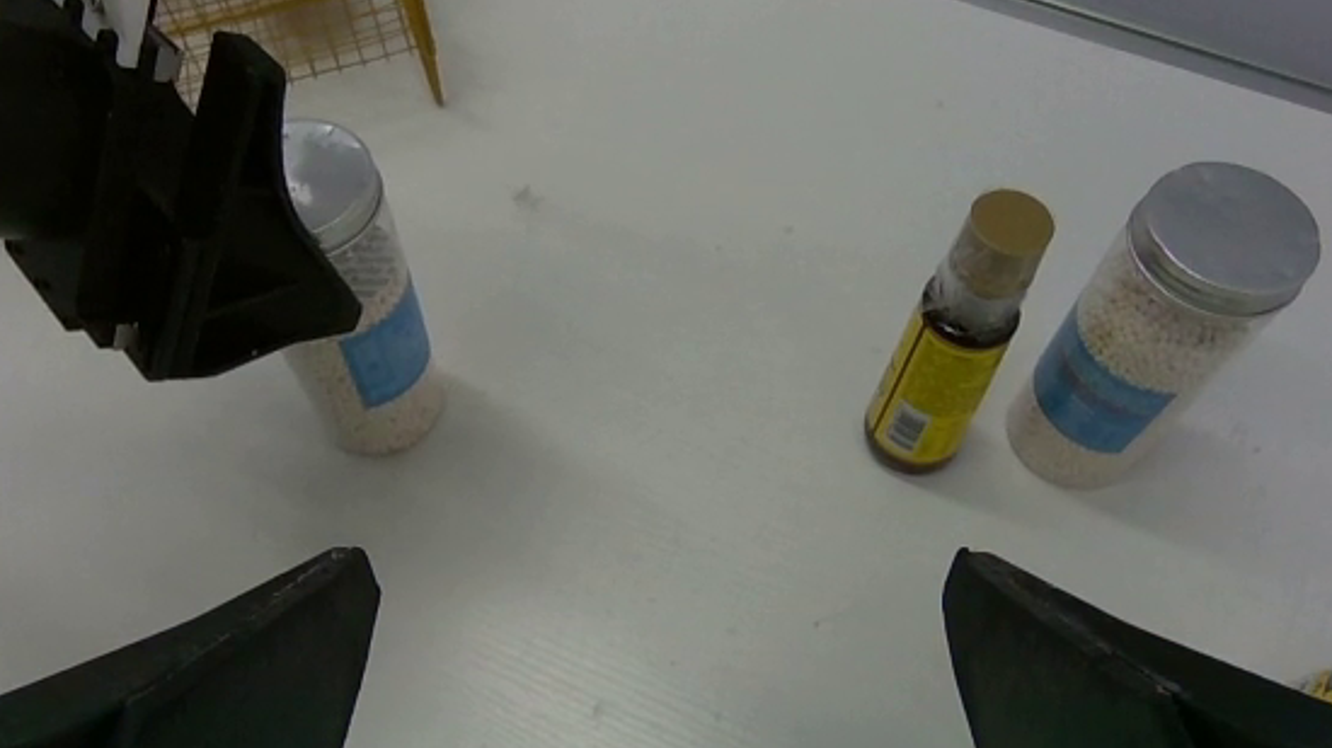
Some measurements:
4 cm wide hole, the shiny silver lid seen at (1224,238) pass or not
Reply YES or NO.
NO

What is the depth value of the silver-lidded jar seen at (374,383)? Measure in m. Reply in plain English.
The silver-lidded jar seen at (374,383) has a depth from the camera of 0.394 m.

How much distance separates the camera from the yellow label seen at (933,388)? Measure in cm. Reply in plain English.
From the viewpoint of this photo, the yellow label seen at (933,388) is 37.0 cm away.

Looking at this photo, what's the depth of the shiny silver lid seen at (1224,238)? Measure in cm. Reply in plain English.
The distance between the lens and the shiny silver lid seen at (1224,238) is 30.8 cm.

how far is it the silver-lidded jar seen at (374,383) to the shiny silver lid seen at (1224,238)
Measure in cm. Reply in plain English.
The Euclidean distance from the silver-lidded jar seen at (374,383) to the shiny silver lid seen at (1224,238) measures 31.6 cm.

